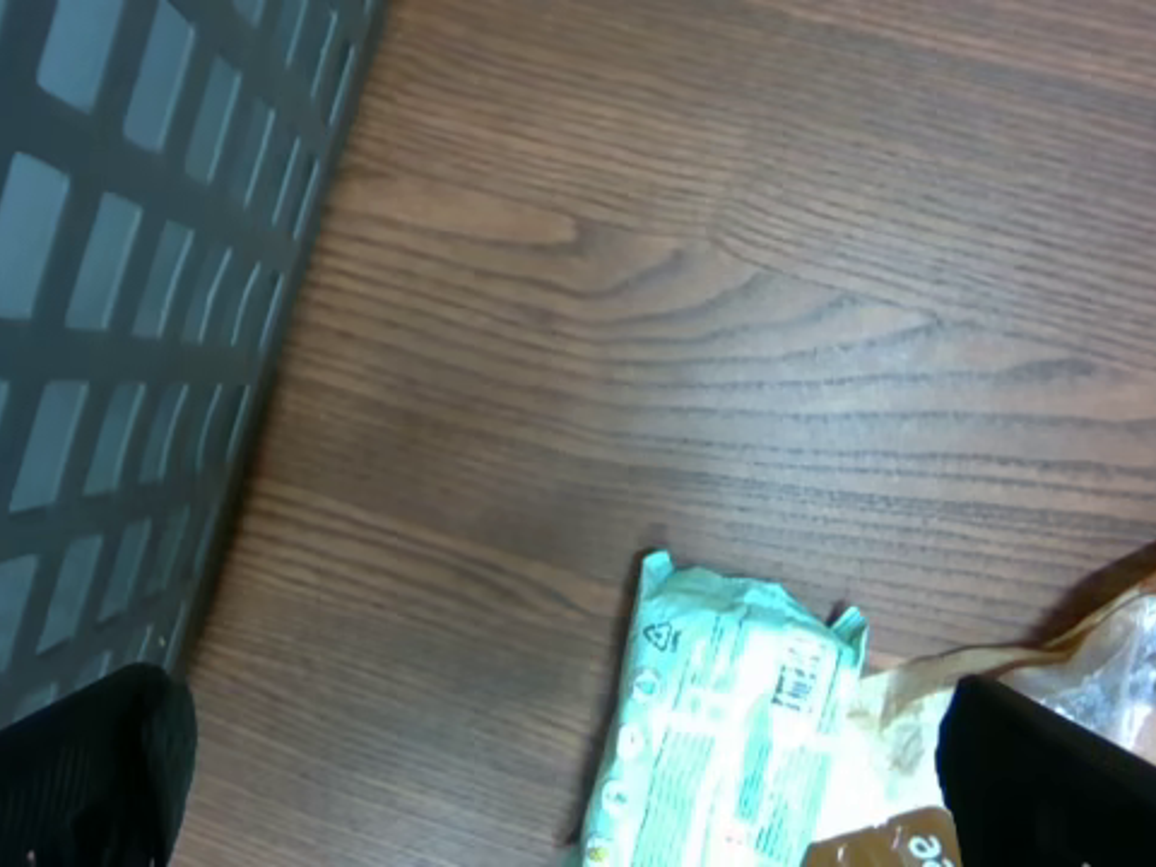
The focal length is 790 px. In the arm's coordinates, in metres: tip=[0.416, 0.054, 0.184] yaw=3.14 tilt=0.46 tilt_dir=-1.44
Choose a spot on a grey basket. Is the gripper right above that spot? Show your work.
Grey basket: pixel (61, 155)
Spot straight below the gripper: (585, 529)
Offset right in the picture ≈ -0.085 m
Offset up in the picture ≈ 0.081 m
Picture right, in the arm's axes = (cos(yaw), sin(yaw)) = (cos(3.14), sin(3.14)) = (-1.000, 0.002)
Picture up, in the arm's axes = (-sin(yaw), cos(yaw)) = (-0.002, -1.000)
Move = offset right × picture right + offset up × picture up = -0.085 × (-1.000, 0.002) + 0.081 × (-0.002, -1.000) = (0.085, -0.081) m
Target = tip + move = (0.416, 0.054) + (0.085, -0.081) = (0.501, -0.027) m
Length of the move = √(0.085² + (-0.081)²) = 0.117 m
Lined up (within 0.02 m)? 0.117 ≥ 0.02, so no
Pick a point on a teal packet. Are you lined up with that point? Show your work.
Teal packet: pixel (740, 673)
Spot straight below the gripper: (585, 529)
Offset right in the picture ≈ 0.053 m
Offset up in the picture ≈ -0.044 m
Picture right, in the arm's axes = (cos(yaw), sin(yaw)) = (cos(3.14), sin(3.14)) = (-1.000, 0.002)
Picture up, in the arm's axes = (-sin(yaw), cos(yaw)) = (-0.002, -1.000)
Move = offset right × picture right + offset up × picture up = 0.053 × (-1.000, 0.002) + (-0.044) × (-0.002, -1.000) = (-0.053, 0.044) m
Target = tip + move = (0.416, 0.054) + (-0.053, 0.044) = (0.363, 0.098) m
Length of the move = √((-0.053)² + 0.044²) = 0.069 m
Lined up (within 0.02 m)? 0.069 ≥ 0.02, so no
